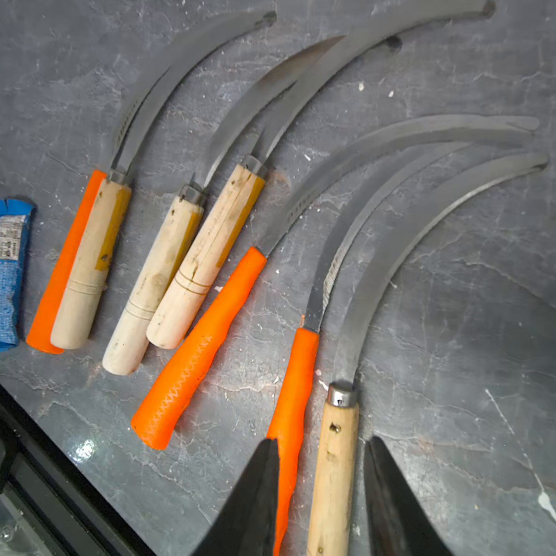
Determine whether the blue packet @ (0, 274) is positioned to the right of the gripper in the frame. no
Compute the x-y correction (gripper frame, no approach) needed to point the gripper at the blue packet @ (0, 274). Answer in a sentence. You'd move 28.9 cm to the left and 3.3 cm down.
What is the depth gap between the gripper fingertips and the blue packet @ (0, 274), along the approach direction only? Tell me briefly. About 18.4 cm, forward only.
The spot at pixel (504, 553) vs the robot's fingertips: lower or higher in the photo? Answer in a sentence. In the photo, the spot at pixel (504, 553) appears lower than the robot's fingertips.
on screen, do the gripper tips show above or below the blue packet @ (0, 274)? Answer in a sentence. The gripper tips appear below the blue packet @ (0, 274) in the image.
